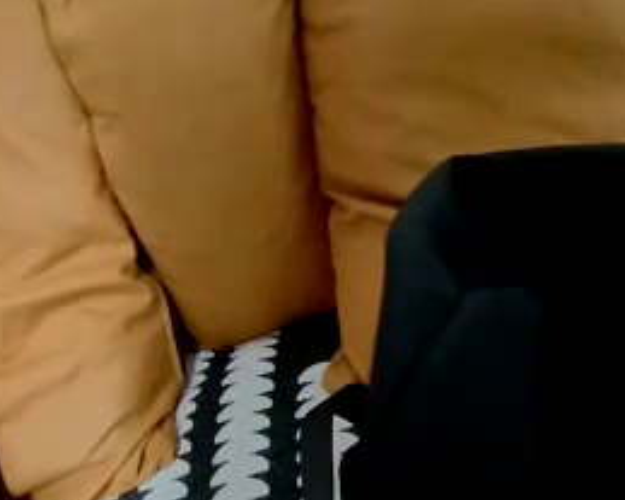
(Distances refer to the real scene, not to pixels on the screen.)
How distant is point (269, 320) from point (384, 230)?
139mm

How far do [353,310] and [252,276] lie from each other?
3.65 inches

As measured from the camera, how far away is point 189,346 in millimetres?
358

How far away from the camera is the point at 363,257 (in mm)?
262

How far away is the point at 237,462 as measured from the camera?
0.237 meters

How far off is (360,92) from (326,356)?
18.8 cm

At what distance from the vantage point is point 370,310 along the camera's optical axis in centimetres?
25.3

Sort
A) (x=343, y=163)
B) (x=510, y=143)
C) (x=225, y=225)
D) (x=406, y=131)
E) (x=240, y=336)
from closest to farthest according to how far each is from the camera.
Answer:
(x=510, y=143) → (x=406, y=131) → (x=343, y=163) → (x=225, y=225) → (x=240, y=336)

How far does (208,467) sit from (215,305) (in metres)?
0.131

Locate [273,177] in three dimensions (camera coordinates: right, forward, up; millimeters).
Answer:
(-28, 289, 51)

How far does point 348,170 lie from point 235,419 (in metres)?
0.193

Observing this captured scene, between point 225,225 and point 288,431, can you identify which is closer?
point 288,431

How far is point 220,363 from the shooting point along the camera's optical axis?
0.330 m

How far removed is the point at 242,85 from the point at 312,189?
0.086 metres

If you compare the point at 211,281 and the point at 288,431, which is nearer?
the point at 288,431

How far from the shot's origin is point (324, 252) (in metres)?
0.308

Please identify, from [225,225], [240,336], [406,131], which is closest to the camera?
[406,131]

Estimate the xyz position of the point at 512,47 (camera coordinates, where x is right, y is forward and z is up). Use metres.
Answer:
(0.107, 0.207, 0.135)

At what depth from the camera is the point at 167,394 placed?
0.298 m

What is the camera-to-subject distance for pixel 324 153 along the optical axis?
0.916 feet

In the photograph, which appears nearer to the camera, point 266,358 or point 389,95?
point 389,95

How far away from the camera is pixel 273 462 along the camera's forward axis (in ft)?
0.741

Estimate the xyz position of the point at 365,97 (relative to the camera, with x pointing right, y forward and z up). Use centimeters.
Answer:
(2.8, 24.6, 9.8)
